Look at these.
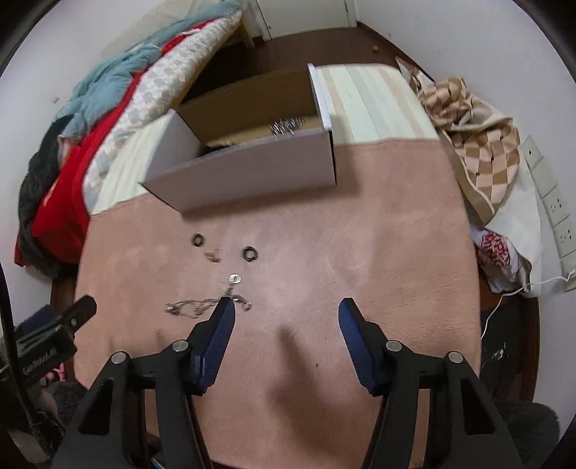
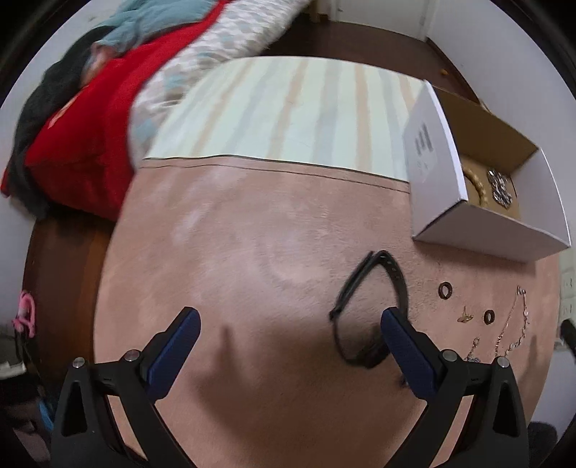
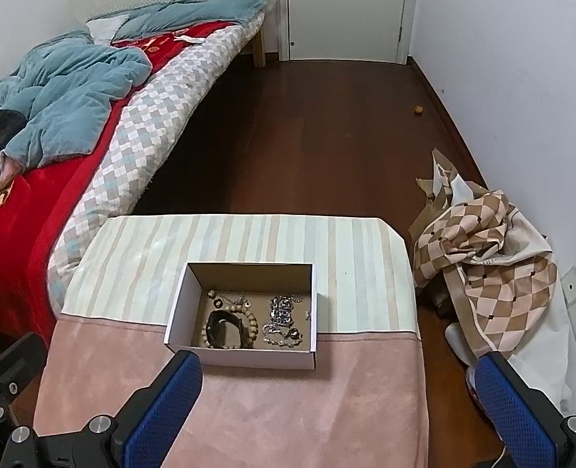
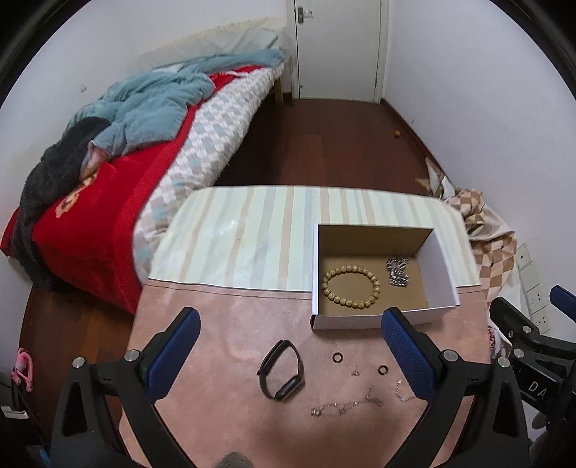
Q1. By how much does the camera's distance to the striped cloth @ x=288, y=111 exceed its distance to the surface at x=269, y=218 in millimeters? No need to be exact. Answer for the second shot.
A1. 33

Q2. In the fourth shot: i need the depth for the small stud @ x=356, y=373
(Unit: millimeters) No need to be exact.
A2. 232

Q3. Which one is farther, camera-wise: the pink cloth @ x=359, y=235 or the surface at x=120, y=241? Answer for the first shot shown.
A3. surface at x=120, y=241

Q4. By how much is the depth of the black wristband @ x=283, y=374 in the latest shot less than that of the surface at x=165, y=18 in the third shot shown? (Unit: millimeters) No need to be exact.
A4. 1308

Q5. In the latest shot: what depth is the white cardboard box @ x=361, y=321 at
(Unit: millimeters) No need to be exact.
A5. 232

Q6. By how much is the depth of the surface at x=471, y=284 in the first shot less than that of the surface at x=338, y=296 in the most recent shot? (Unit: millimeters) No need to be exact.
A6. 152

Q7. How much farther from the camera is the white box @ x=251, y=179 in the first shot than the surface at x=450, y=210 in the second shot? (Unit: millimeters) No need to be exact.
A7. 88

